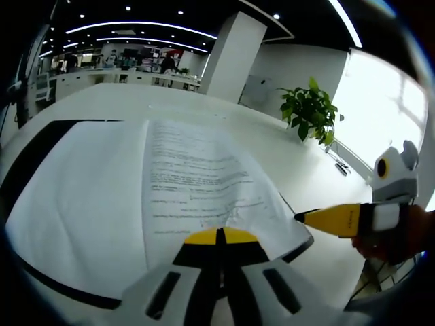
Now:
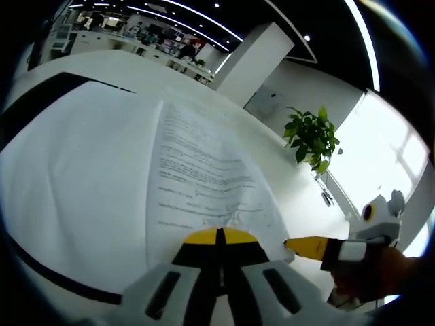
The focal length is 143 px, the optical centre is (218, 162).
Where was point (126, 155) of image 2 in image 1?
[120, 179]
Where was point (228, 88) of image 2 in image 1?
[218, 88]
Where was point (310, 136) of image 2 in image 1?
[307, 111]
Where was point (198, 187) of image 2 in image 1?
[192, 192]
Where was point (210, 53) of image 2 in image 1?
[191, 60]
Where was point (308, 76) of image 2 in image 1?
[290, 53]
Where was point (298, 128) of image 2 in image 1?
[293, 106]
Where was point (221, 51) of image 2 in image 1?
[201, 54]
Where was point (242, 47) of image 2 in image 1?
[218, 44]
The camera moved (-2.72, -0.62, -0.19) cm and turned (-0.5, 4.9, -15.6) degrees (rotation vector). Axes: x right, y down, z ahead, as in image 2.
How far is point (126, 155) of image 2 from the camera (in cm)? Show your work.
Same point in image 1: (120, 179)
Lens distortion: too large to triangulate
Depth by eye ≈ 11.8 cm
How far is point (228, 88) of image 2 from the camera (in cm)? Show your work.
Same point in image 1: (218, 88)
Lens distortion: too large to triangulate
Depth by eye ≈ 255.5 cm
